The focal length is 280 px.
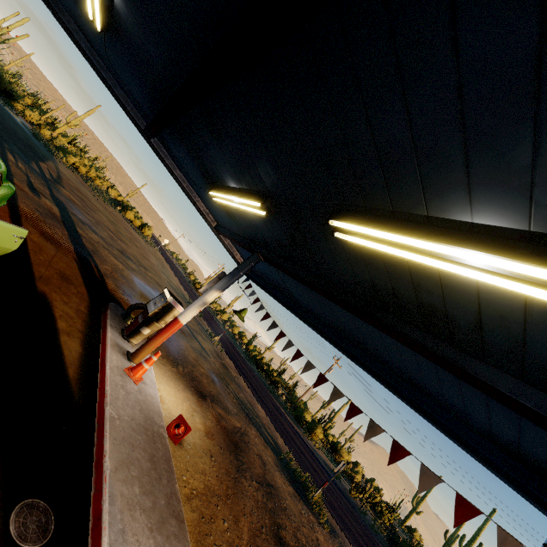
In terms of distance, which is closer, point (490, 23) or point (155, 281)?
point (490, 23)

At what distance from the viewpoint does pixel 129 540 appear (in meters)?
3.04

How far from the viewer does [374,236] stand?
2.74 meters

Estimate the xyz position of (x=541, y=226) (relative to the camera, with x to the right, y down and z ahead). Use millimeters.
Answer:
(1548, -272, 1591)

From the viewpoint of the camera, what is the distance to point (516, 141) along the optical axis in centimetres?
141

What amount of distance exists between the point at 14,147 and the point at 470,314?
19.1 meters

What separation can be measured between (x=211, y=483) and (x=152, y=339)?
3286 millimetres

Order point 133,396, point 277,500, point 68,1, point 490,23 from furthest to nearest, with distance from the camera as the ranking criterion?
point 277,500
point 68,1
point 133,396
point 490,23

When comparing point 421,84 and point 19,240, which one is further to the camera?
point 19,240

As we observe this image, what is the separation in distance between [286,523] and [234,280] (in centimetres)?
639

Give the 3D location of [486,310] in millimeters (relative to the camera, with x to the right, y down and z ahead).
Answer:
(1847, 323, 2389)

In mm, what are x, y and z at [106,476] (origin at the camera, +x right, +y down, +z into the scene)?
(-2072, 2517, 3409)

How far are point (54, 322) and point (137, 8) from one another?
5.30 m

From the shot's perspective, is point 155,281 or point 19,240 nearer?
point 19,240

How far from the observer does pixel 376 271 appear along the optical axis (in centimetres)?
341

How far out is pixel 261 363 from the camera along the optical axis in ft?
120

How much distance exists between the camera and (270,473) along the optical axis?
29.2ft

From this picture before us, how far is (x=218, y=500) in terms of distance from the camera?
17.8 feet

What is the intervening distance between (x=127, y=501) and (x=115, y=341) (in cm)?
370

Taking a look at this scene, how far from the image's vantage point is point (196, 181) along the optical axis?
8.11 metres

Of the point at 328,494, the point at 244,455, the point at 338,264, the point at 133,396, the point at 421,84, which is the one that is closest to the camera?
the point at 421,84

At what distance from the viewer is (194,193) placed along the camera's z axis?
9.40m

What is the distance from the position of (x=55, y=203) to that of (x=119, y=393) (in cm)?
1081
